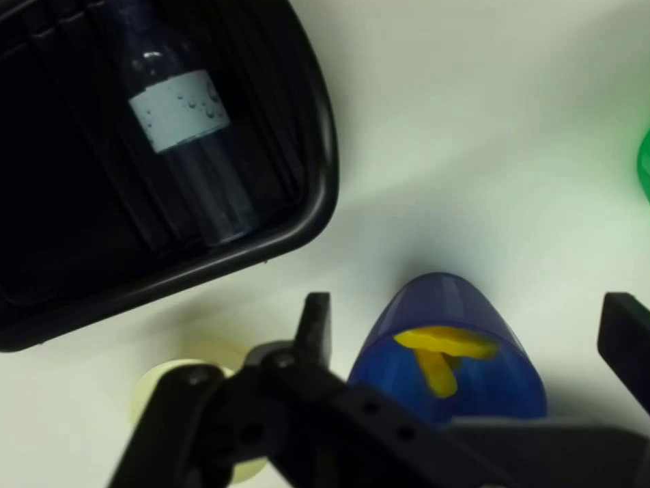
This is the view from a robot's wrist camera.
Q1. Would a 0.07 metres slot accommodate the white label widthwise? True or false?
A1. True

Q2. Tell me the distance between the camera and the bottle. Report lengths in metres.
A2. I'd say 0.230 metres.

Q3. What is the distance between the camera and the black tray? Report lengths in metres.
A3. 0.272 metres.

